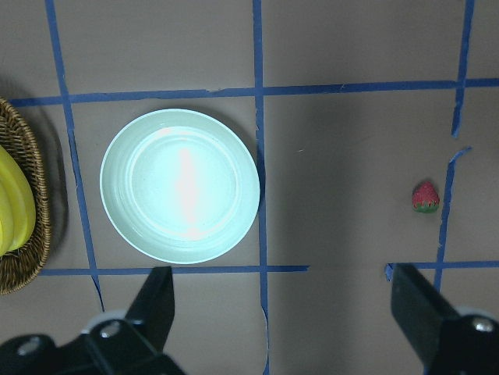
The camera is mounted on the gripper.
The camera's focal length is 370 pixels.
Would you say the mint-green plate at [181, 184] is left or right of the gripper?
Left

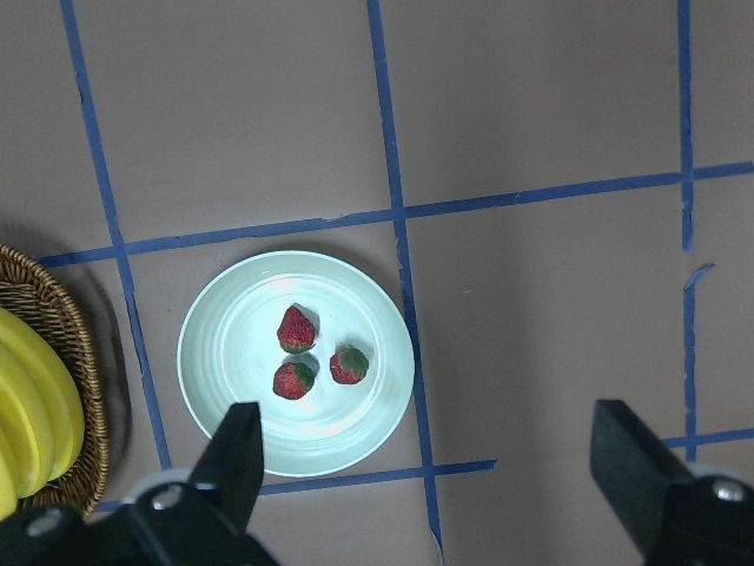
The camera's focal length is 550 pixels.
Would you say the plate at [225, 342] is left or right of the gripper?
Left

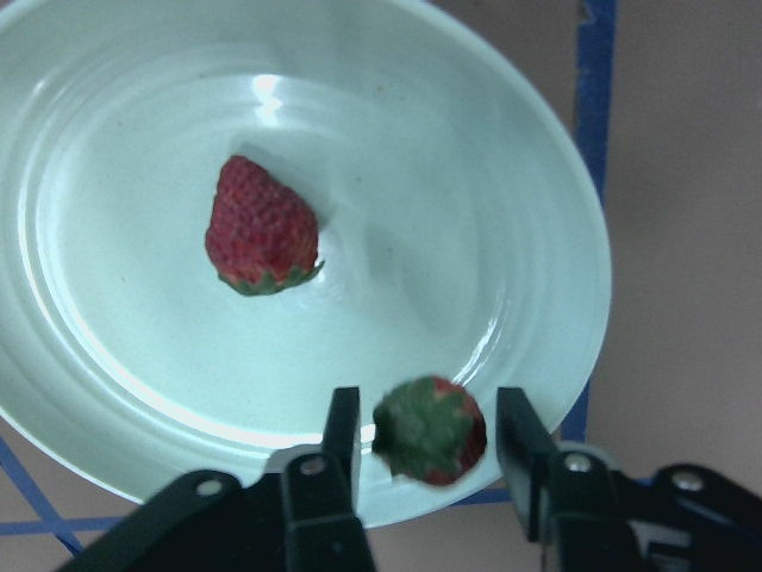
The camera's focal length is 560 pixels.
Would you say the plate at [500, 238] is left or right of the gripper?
Right

